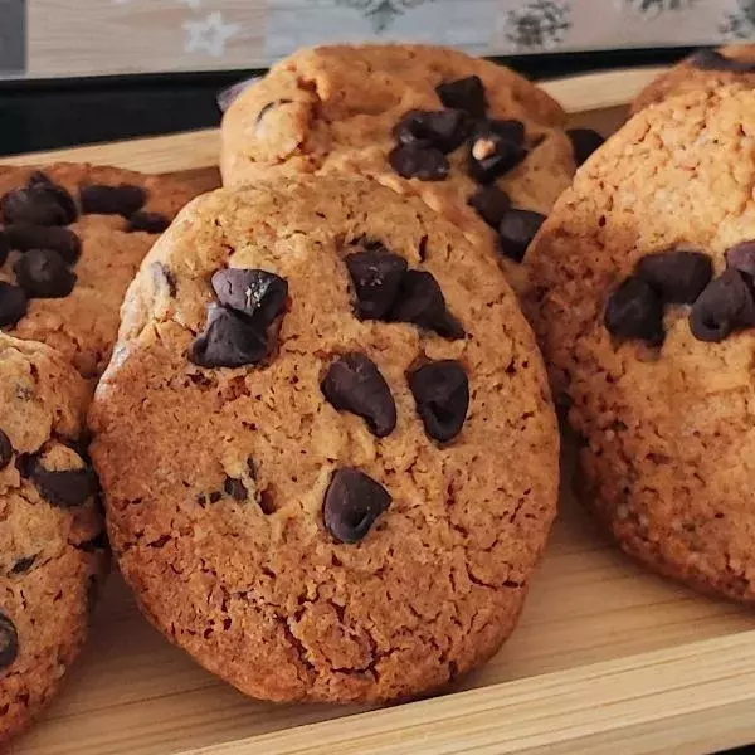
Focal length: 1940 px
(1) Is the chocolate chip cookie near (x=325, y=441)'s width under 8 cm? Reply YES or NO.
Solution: YES
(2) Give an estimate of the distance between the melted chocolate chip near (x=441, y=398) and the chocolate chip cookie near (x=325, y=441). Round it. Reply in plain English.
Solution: The distance from the melted chocolate chip near (x=441, y=398) to the chocolate chip cookie near (x=325, y=441) is 2 cm.
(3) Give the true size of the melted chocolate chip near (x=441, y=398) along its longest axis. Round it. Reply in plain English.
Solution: From one end to the other, the melted chocolate chip near (x=441, y=398) is roughly 1 cm.
